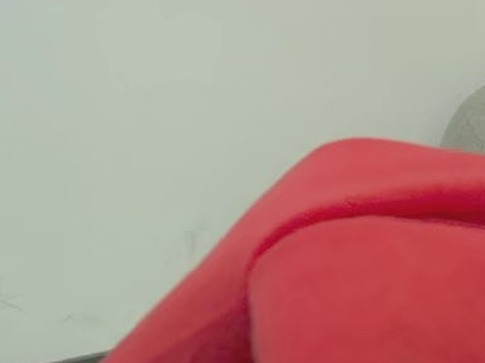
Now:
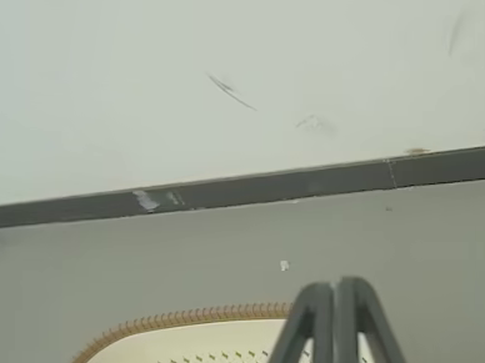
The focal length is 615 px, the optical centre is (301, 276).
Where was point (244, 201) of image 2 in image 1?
out of view
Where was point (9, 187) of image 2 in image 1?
out of view
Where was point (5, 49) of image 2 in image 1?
out of view
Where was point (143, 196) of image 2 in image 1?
out of view
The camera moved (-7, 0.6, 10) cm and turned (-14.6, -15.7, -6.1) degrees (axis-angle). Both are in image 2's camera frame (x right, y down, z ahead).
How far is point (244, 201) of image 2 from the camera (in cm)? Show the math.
Same point in image 1: out of view, so can't triangulate
Estimated depth ≈ 79.1 cm
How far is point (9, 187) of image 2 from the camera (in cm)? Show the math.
Same point in image 1: out of view, so can't triangulate
Estimated depth ≈ 87.5 cm
